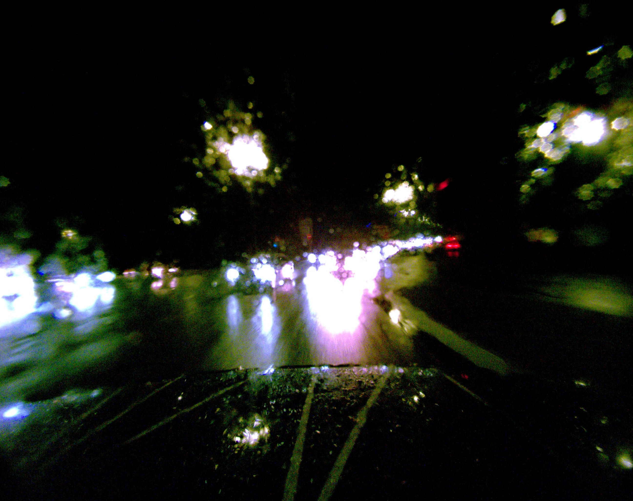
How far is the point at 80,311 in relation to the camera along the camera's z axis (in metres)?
7.34

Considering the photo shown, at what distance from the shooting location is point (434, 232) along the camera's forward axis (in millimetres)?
6867

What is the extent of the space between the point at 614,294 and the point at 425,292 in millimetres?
4996

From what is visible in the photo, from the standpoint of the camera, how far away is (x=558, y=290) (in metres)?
6.97

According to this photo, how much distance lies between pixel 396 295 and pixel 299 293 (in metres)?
3.74

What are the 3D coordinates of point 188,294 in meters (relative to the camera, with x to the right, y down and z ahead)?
(-5.57, 1.81, 9.61)

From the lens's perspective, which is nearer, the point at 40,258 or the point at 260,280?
the point at 260,280

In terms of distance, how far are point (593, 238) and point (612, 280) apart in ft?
100

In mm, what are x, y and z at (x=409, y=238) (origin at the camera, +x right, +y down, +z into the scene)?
(15111, -2421, 36774)

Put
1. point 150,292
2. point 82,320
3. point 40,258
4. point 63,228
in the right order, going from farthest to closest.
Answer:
point 63,228
point 40,258
point 150,292
point 82,320

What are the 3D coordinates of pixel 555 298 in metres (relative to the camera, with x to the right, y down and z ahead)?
(6.51, 1.25, 6.09)

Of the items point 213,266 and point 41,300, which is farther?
point 213,266

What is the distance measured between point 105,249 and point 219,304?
5753 cm

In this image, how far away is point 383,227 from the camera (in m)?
27.4

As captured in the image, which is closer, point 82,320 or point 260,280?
point 82,320

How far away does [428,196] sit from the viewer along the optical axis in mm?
6783

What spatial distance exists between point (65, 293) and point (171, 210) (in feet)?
162

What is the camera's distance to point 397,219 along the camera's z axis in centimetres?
2677

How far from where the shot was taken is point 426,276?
1130 centimetres

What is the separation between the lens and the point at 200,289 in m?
11.3

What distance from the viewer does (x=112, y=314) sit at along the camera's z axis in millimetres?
6634

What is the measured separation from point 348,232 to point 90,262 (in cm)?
6875

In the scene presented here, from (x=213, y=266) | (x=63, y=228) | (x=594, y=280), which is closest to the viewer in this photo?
(x=594, y=280)
